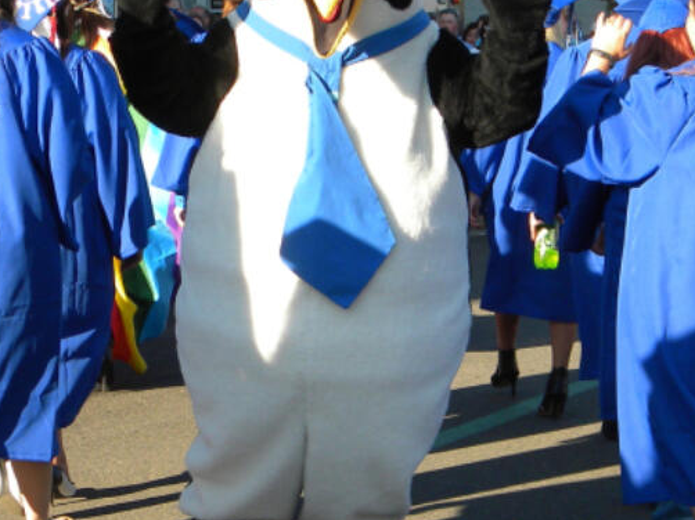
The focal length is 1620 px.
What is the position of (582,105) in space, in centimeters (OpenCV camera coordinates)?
(70, -46, 487)

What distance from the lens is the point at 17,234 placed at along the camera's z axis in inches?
188

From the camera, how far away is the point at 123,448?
662 centimetres

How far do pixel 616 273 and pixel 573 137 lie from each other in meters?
1.36

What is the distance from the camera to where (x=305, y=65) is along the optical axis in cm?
443

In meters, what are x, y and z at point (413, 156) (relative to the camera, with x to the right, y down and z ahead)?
(0.18, -0.28, 4.48)

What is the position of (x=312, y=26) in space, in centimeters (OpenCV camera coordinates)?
(-10, -64, 443)

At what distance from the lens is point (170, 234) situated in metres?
7.52

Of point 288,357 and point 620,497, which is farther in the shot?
point 620,497

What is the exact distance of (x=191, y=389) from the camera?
461 cm

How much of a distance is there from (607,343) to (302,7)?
2374 millimetres

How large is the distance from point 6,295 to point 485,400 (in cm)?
329

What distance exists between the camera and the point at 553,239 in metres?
6.63

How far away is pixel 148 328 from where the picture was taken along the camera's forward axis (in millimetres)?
7670

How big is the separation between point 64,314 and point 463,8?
22.3 m

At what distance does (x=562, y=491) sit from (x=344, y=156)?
7.20 ft

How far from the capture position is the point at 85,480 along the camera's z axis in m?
6.16

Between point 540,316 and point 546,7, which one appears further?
point 540,316

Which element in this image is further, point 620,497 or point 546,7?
point 620,497

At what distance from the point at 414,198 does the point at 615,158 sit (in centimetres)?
70

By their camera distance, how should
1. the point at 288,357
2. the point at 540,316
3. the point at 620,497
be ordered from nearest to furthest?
the point at 288,357
the point at 620,497
the point at 540,316

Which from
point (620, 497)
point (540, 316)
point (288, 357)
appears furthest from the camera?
point (540, 316)

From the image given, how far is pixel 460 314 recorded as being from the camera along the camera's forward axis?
4644 millimetres
